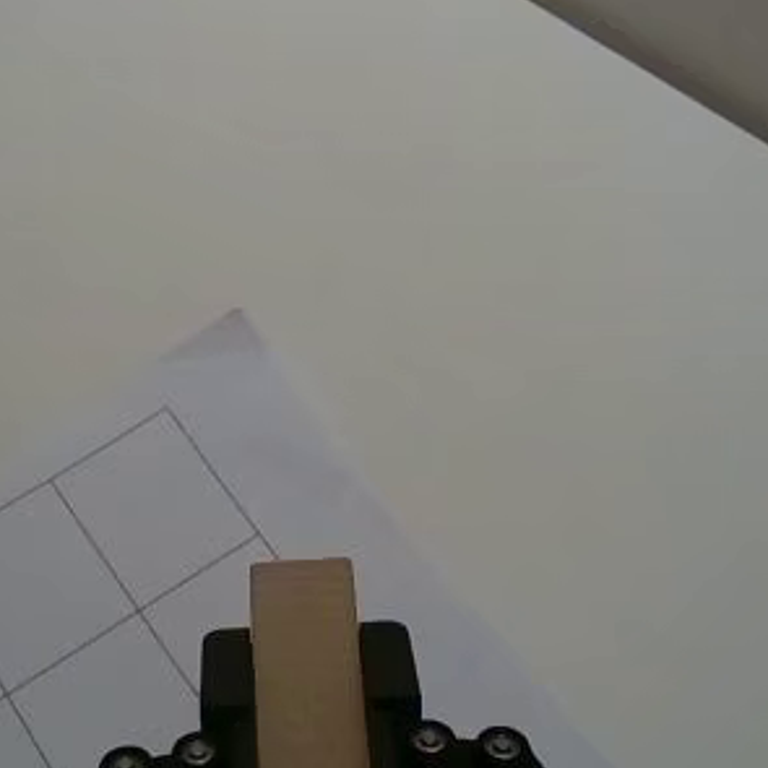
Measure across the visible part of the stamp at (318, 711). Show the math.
Real size ≈ 1.7 cm
Edges: (257, 715), (366, 709)
Size in the image = √((366 - 257)² + (715 - 709)²) = 109 px
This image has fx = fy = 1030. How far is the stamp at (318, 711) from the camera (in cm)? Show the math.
Depth = focal length · real size / size in the image = 1030 · 1.7 / 109 = 16.1 cm
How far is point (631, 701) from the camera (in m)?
0.216
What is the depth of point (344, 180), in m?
0.291
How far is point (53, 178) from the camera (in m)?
0.297
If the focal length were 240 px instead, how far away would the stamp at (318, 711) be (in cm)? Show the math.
Depth = focal length · real size / size in the image = 240 · 1.7 / 109 = 3.7 cm
